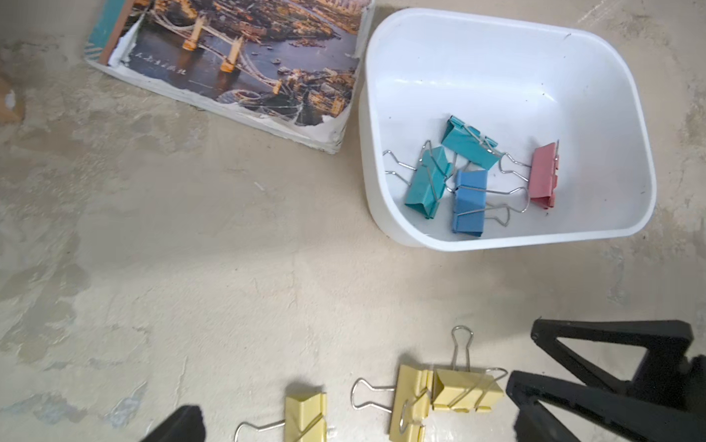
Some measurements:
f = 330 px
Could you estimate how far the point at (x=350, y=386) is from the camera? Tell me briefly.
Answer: 24.1 cm, roughly.
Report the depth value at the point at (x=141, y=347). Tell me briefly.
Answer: Maybe 21.4 cm.
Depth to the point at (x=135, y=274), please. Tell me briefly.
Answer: About 22.0 cm from the camera.
